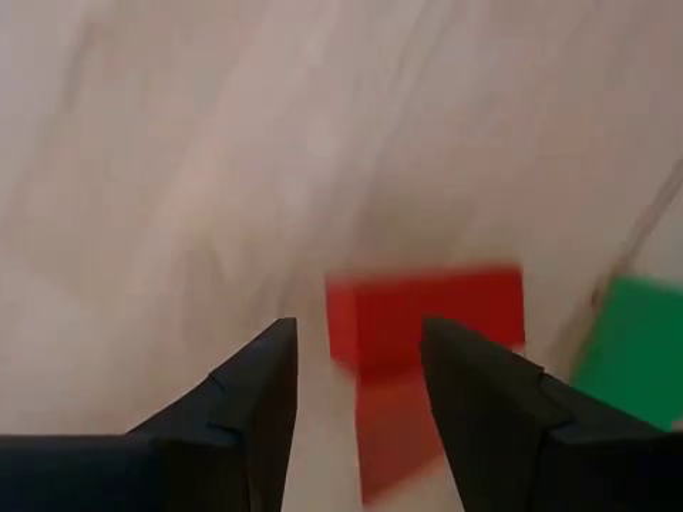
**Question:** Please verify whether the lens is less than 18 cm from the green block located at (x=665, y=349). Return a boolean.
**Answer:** True

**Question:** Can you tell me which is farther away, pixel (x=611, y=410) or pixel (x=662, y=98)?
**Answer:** Pixel (x=662, y=98).

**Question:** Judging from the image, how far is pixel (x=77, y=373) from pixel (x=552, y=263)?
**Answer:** 17.3 cm.

